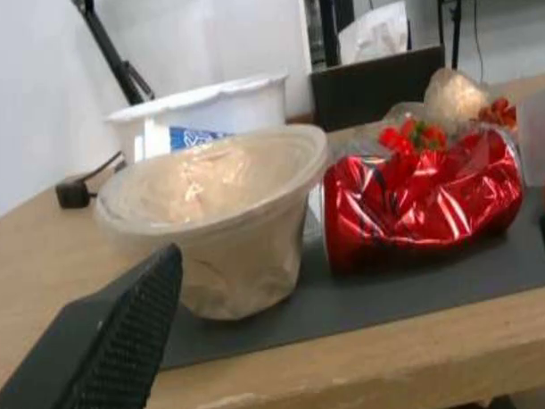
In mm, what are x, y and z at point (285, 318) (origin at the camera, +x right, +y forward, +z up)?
(9, 253, -49)

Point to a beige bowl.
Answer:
(224,208)

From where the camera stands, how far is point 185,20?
79.9 centimetres

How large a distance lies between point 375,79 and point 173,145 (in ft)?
1.36

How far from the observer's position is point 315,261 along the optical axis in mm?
304

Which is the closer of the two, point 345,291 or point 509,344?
point 509,344

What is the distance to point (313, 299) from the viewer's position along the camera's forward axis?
26.2cm

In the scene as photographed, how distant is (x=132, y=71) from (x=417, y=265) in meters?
0.56

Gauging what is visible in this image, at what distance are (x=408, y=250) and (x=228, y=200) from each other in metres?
0.15

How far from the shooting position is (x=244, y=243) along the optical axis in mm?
223

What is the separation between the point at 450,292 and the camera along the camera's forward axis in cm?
23.3

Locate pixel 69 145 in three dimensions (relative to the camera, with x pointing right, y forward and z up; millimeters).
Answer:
(-377, 864, 83)

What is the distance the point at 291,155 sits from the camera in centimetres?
32.2

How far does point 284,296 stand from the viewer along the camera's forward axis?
267mm

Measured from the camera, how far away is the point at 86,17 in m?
0.73

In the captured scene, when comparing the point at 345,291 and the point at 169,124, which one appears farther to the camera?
the point at 169,124

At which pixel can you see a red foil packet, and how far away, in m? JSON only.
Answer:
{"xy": [421, 201], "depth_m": 0.269}

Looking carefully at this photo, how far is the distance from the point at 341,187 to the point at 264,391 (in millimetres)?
105

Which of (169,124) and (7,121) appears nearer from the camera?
(169,124)
